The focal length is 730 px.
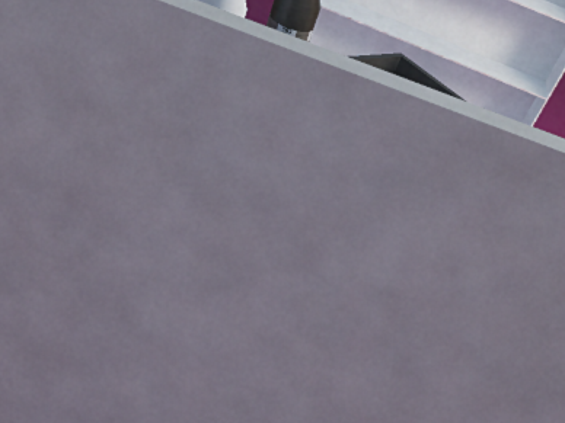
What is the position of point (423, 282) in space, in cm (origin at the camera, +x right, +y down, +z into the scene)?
(9.4, 4.8, 48.5)

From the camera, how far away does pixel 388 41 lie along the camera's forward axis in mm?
2537

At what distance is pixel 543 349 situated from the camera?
496 millimetres

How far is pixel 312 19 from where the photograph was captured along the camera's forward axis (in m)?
1.179

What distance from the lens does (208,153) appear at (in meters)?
0.462

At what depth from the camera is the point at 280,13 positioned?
1.171 meters

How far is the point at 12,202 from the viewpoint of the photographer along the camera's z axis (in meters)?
0.513

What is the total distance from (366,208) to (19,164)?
0.766 ft

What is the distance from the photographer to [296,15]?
116.3 cm

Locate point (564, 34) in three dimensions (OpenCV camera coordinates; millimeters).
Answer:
(915, -576, 2371)

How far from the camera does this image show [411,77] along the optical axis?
116.7cm

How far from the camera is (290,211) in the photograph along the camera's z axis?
1.555ft

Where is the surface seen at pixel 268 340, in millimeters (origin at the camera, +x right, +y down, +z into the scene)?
(-10, 96, 539)
